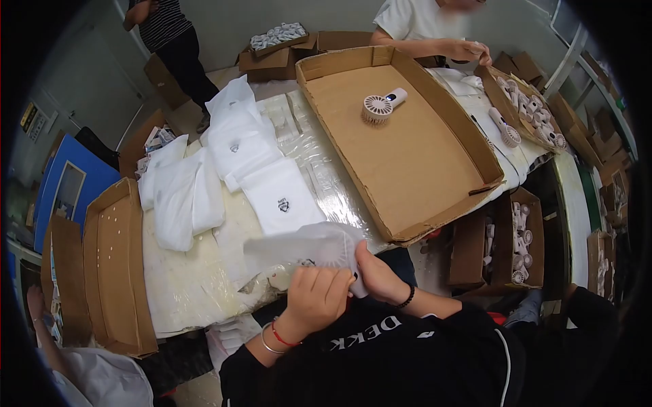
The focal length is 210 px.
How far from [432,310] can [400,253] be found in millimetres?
246

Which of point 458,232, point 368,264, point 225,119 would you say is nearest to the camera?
point 368,264

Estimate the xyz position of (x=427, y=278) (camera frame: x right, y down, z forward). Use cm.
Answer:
(56.4, 35.7, 101.2)

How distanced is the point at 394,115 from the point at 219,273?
50.0 cm

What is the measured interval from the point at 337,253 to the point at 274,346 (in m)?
0.19

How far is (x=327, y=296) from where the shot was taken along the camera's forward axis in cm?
23.5

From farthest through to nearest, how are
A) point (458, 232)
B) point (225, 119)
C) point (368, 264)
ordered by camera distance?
point (458, 232), point (225, 119), point (368, 264)

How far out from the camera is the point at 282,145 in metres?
0.41

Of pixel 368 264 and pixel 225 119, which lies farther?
pixel 225 119

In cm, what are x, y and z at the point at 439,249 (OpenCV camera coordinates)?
(65.4, 20.5, 105.2)

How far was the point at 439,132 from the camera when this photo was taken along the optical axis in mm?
408

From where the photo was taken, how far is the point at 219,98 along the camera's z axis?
422mm

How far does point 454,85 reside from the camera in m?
0.46

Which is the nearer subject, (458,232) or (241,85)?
(241,85)

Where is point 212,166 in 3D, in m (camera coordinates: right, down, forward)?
(-0.232, -0.097, 0.378)

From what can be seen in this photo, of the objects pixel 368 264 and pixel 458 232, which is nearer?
pixel 368 264

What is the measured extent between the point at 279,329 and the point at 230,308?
0.13 meters

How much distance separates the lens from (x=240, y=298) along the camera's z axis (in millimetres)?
336

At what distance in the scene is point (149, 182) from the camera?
371 mm

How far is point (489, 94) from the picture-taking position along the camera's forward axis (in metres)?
0.43

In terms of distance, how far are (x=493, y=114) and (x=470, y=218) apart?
0.51m

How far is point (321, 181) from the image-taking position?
387 millimetres

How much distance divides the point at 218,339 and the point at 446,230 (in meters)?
1.38
